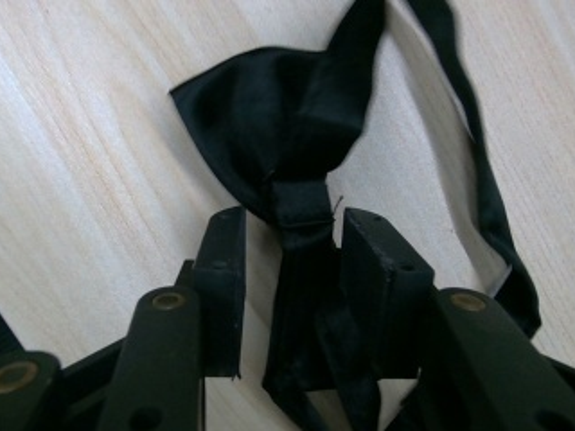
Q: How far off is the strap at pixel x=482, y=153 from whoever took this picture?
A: 130 mm
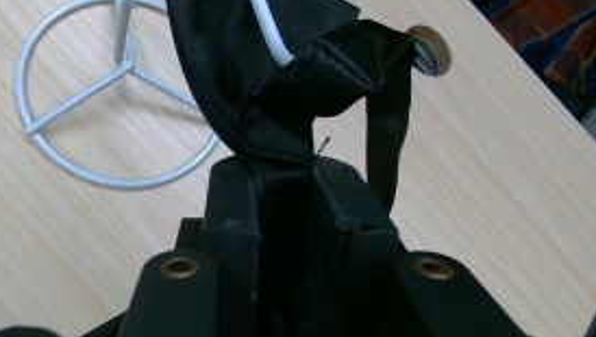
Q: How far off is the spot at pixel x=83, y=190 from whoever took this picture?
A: 277 mm
